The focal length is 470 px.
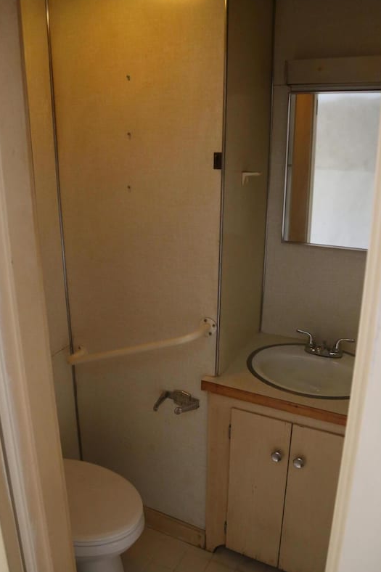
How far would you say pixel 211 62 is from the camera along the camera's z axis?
4.92 ft

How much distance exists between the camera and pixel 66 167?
1.87 metres

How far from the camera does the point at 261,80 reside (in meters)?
1.78

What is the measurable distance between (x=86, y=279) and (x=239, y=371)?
74 centimetres

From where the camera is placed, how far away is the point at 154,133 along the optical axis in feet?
5.46

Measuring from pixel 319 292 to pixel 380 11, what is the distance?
3.51ft

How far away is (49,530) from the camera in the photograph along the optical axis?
1001 millimetres

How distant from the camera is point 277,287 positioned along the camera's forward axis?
2.09m

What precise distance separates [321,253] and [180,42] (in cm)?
98

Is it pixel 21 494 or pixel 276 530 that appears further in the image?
pixel 276 530

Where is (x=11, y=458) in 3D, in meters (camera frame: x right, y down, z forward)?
(-0.34, 0.33, 0.90)

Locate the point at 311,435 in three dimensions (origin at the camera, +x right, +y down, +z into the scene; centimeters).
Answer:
(43, 53, 166)

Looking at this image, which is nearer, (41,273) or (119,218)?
(41,273)

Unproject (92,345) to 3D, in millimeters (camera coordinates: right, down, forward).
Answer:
(-429, 262, 2053)

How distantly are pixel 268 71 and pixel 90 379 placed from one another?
1504 millimetres

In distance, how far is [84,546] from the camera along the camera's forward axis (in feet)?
5.24

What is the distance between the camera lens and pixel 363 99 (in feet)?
5.63

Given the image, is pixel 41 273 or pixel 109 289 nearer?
pixel 41 273

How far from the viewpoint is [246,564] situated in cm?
201

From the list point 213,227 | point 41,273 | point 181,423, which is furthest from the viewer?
point 181,423

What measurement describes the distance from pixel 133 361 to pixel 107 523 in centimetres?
61

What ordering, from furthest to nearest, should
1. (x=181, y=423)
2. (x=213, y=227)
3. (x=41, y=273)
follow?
(x=181, y=423)
(x=213, y=227)
(x=41, y=273)

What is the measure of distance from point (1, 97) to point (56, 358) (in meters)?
1.44
